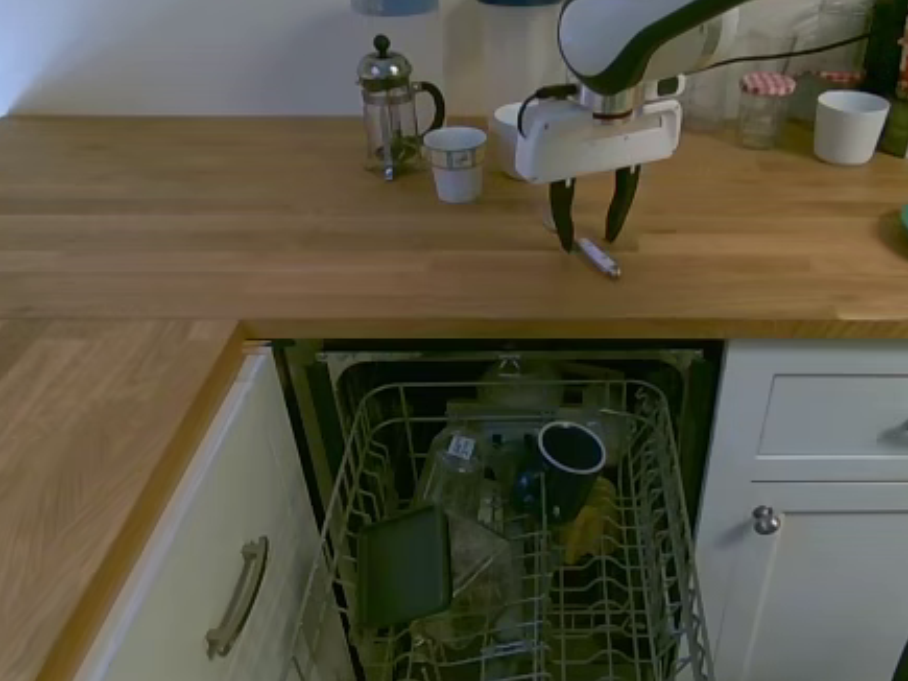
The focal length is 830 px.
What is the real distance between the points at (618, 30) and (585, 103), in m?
0.17
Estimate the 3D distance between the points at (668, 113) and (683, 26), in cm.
27.0
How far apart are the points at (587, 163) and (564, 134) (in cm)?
4.7
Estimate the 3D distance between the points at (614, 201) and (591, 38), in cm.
30.0
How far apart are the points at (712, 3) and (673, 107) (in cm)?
28.4
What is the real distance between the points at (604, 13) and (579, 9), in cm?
2.7
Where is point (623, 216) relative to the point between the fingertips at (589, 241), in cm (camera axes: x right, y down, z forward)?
3.9, -2.8, -1.0
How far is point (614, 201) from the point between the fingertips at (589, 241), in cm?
5.5
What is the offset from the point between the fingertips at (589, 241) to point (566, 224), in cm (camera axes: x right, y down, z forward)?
-2.9, -1.0, -4.6
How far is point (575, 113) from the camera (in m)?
0.86
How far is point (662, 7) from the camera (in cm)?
65.1
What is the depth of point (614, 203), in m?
0.99
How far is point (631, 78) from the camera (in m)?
0.71
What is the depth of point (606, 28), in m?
0.69
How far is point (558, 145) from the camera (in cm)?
87.1
